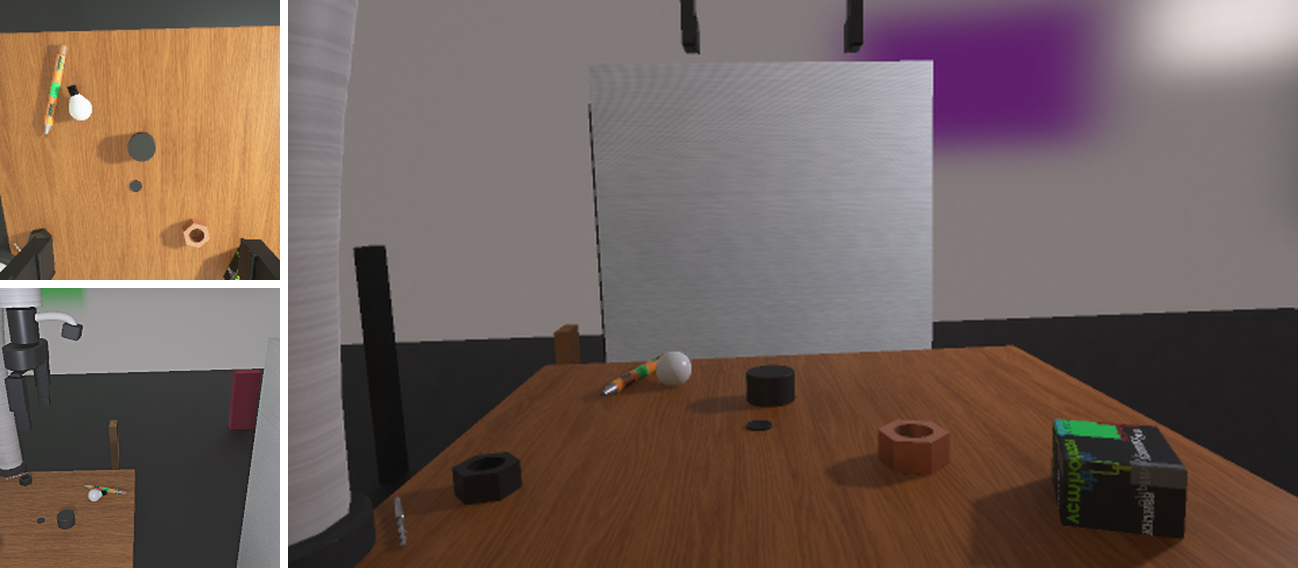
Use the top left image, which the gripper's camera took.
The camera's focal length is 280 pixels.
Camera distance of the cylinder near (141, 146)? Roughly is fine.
about 40cm
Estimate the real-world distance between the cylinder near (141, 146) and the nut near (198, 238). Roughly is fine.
about 18cm
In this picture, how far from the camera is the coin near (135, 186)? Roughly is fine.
about 43cm
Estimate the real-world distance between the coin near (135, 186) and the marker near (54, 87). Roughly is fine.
about 18cm
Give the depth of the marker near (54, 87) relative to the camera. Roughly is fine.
about 41cm
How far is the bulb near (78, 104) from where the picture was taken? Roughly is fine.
about 39cm
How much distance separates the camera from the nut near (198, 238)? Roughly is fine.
about 44cm
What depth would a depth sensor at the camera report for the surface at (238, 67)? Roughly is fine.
about 41cm
